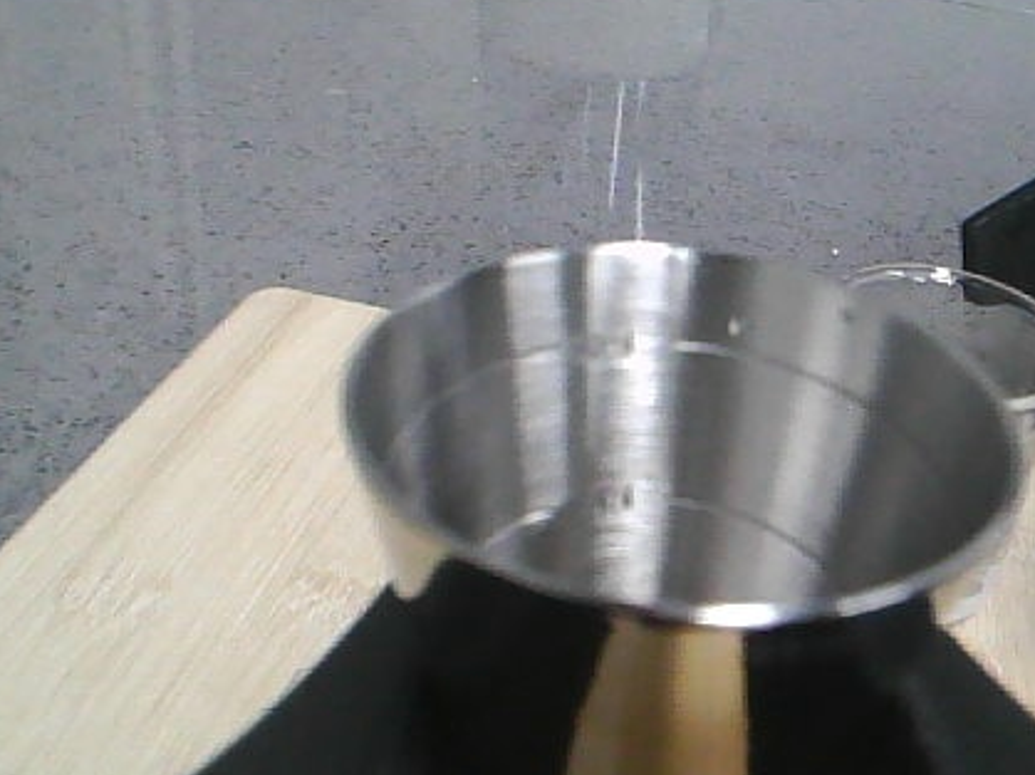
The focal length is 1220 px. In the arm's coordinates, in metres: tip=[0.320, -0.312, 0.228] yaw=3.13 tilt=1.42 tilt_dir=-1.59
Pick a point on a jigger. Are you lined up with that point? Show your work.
Jigger: at (687, 471)
Where the gripper would land if lowered vertically: (646, 616)
Gap right in the picture ≈ 0.003 m
Gap up in the picture ≈ 0.003 m
Picture right, in the arm's axes = (cos(yaw), sin(yaw)) = (cos(3.13), sin(3.13)) = (-1.000, 0.012)
Picture up, in the arm's axes = (-sin(yaw), cos(yaw)) = (-0.012, -1.000)
Move = gap right × picture right + gap up × picture up = 0.003 × (-1.000, 0.012) + 0.003 × (-0.012, -1.000) = (-0.003, -0.003) m
New position = tip + move = (0.320, -0.312) + (-0.003, -0.003) = (0.317, -0.315) m
Distance to move = √((-0.003)² + (-0.003)²) = 0.004 m
Lined up (within 0.02 m)? 0.004 < 0.02, so yes
